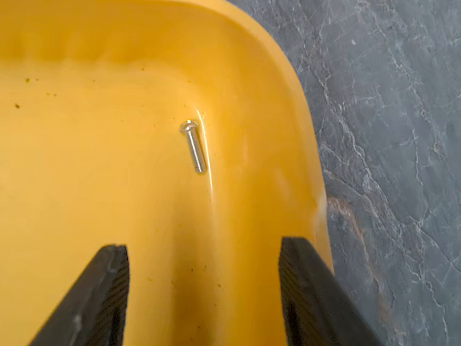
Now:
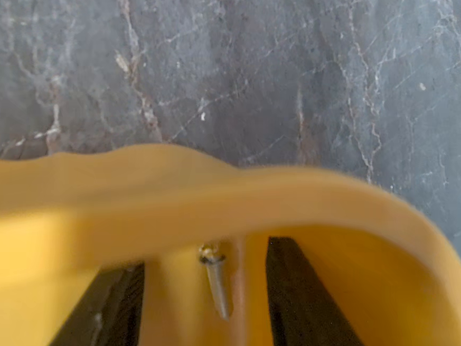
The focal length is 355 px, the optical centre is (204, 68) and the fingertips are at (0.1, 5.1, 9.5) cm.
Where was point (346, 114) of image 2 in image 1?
[303, 53]
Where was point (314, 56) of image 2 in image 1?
[278, 19]
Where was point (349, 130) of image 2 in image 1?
[307, 63]
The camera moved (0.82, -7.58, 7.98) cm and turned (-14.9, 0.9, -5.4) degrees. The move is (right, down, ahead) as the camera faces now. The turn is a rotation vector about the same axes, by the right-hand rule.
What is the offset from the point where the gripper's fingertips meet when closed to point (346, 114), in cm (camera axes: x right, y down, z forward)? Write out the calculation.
Match in image 1: (303, 53)
Lens distortion: small
Without the rotation = (303, 53) rotated by (14.9, -0.9, 5.4) degrees = (307, -33)
Shift in y = -33 - 114 = -147 px
Pixels from centre = -33 - 68 = -101 px
Depth = (focal length * move down - pixels from centre * move ahead) / shift = (355 * (-7.58) - (-101) * 7.98) / (-147) = (-2690.9 - (-805.98)) / (-147) = -1884.92 / (-147) = 12.8 cm
Right of the camera = (x - centre x) * depth / focal length = (346 - 204) * 12.8 / 355 = 5.1 cm
Down from the camera = (y - centre y) * depth / focal length = (114 - 68) * 12.8 / 355 = 1.7 cm
Offset = (right, down, depth) - fingertips = (5.1, 1.7, 12.8) - (0.1, 5.1, 9.5) = (5.0, -3.4, 3.3) cm
Between the fingers? no
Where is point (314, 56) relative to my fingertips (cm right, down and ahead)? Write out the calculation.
Match in image 1: (278, 19)
Lens distortion: small
Without the rotation = (278, 19) rotated by (14.9, -0.9, 5.4) degrees = (286, -73)
Shift in y = -73 - 56 = -129 px
Pixels from centre = -73 - 68 = -141 px
Depth = (focal length * move down - pixels from centre * move ahead) / shift = (355 * (-7.58) - (-141) * 7.98) / (-129) = (-2690.9 - (-1125.18)) / (-129) = -1565.72 / (-129) = 12.1 cm
Right of the camera = (x - centre x) * depth / focal length = (314 - 204) * 12.1 / 355 = 3.7 cm
Down from the camera = (y - centre y) * depth / focal length = (56 - 68) * 12.1 / 355 = -0.4 cm
Offset = (right, down, depth) - fingertips = (3.7, -0.4, 12.1) - (0.1, 5.1, 9.5) = (3.6, -5.5, 2.6) cm
Between the fingers? no
